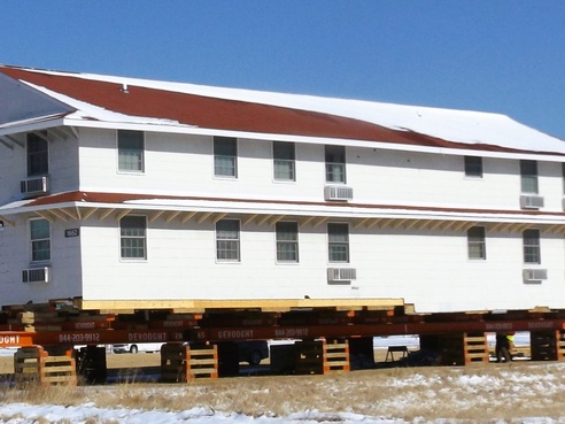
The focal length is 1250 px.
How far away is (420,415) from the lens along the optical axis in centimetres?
2360

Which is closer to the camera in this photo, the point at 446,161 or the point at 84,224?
the point at 84,224

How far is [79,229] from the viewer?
34.0 metres

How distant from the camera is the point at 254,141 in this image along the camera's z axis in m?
38.0

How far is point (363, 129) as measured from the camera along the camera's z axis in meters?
42.0

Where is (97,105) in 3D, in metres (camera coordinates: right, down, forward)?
(-5.33, -3.07, 36.14)

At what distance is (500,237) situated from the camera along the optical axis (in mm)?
43363

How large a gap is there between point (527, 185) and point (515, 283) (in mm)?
3647

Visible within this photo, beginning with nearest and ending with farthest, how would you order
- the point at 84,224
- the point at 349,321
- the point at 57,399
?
the point at 57,399 → the point at 84,224 → the point at 349,321

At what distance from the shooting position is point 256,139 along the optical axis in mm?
37782

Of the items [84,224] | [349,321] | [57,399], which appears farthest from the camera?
[349,321]

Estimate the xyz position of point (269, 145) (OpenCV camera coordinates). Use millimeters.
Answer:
(-402, -2039, 38333)

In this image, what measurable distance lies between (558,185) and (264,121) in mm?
12324

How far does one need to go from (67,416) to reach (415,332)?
20415 millimetres

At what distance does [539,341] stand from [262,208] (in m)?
15.4

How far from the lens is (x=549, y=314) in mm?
45396

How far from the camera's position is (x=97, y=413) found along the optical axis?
23062 mm

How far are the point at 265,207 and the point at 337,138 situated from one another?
153 inches

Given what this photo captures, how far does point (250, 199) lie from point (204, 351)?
472cm

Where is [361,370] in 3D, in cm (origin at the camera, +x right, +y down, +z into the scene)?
(264, 532, 4185)

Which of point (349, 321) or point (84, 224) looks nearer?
point (84, 224)

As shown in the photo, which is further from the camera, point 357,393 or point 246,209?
point 246,209

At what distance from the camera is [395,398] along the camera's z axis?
29623 mm
